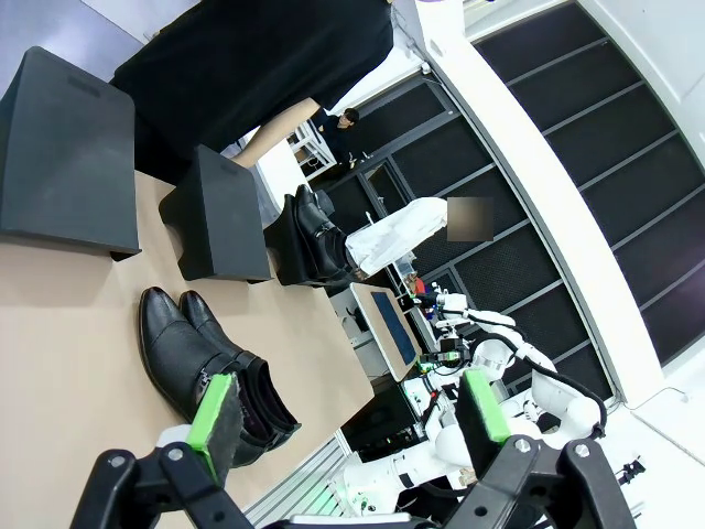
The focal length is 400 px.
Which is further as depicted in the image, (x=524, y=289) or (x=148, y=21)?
(x=524, y=289)

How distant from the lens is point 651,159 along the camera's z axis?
363.0cm

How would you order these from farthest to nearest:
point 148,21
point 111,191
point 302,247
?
point 148,21
point 302,247
point 111,191

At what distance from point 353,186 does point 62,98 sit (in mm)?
5056

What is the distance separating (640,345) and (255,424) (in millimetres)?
4500

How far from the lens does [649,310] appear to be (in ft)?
11.658

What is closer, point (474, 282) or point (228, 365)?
point (228, 365)

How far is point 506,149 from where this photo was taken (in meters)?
4.339

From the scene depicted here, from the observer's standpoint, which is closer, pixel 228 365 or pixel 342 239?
pixel 228 365

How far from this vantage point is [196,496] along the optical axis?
0.284ft

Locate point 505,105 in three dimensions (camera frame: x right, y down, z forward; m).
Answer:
(1.881, -2.029, 4.381)

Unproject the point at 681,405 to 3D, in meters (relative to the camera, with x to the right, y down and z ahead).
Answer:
(3.052, 1.247, 2.636)

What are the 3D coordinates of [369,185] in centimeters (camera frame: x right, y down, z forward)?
(23.2, -111.9, 519.8)

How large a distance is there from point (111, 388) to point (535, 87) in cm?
521.2

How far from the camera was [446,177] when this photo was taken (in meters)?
4.869

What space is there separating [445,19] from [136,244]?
192.93 inches

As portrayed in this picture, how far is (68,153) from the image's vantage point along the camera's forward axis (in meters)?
0.374

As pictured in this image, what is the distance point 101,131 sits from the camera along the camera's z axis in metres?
0.433

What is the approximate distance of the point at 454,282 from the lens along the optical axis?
4729 millimetres

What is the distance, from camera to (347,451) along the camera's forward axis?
1.159m

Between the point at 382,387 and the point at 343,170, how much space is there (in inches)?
147.95

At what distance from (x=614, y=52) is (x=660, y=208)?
2151mm

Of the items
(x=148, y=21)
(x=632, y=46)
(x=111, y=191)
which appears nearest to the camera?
(x=111, y=191)
